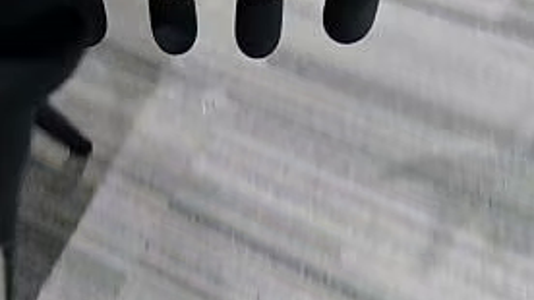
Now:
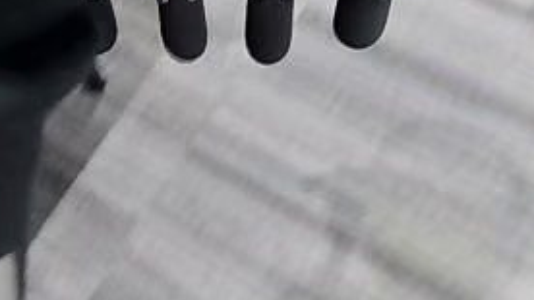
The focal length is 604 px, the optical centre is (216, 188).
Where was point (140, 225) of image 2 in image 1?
[129, 280]
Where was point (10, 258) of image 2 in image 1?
on the gripper
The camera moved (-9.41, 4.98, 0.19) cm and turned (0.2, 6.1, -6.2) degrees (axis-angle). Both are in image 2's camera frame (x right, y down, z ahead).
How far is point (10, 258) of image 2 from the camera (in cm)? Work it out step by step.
Match in image 1: it moves with the camera, so can't triangulate
Depth by eye ≈ 7.8 cm
